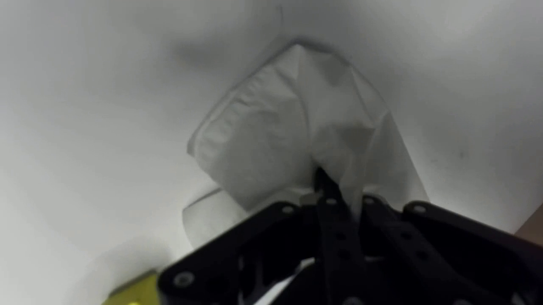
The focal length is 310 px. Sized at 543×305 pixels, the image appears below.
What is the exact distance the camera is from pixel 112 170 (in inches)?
6.50

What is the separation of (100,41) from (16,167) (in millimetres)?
79

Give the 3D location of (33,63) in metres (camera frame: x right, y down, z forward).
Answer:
(-0.122, -0.046, 0.159)

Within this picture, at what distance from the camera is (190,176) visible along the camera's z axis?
0.17m

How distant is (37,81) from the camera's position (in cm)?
15.9

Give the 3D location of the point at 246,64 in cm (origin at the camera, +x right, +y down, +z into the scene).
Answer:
(-1.5, -4.8, 16.6)

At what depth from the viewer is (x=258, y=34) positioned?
0.17m

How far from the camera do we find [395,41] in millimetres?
173

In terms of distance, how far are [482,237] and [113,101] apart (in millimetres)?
173

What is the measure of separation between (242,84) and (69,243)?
12.5 cm

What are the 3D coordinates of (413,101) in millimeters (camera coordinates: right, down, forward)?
(79, -30, 176)

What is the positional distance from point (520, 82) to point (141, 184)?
8.78 inches

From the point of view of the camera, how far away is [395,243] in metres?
0.09

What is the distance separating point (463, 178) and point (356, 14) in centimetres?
11.3

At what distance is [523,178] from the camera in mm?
186

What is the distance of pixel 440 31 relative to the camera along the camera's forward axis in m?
0.17

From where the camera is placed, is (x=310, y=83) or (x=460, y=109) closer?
(x=310, y=83)

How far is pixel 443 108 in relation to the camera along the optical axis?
178 mm

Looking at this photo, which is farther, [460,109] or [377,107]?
[460,109]
